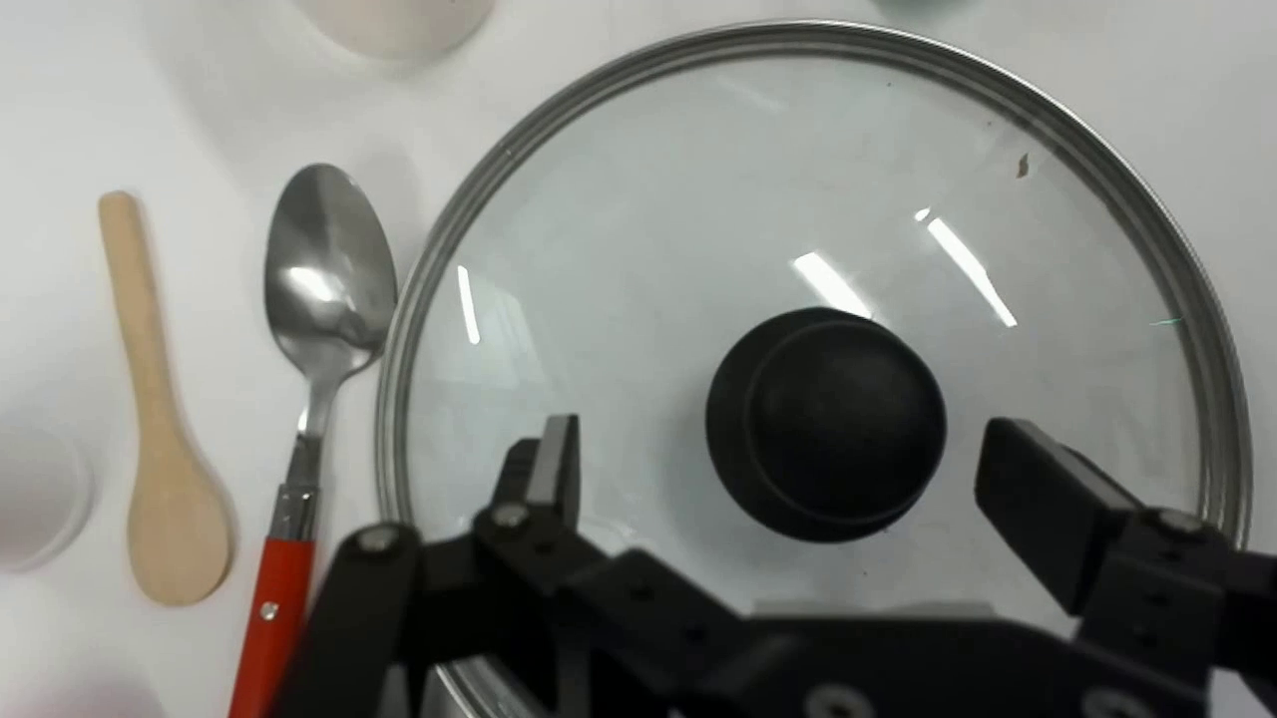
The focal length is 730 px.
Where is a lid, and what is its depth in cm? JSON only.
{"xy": [782, 168], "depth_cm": 23.7}
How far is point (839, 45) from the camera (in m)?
0.240
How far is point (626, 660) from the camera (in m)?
0.086
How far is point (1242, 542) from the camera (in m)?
0.209
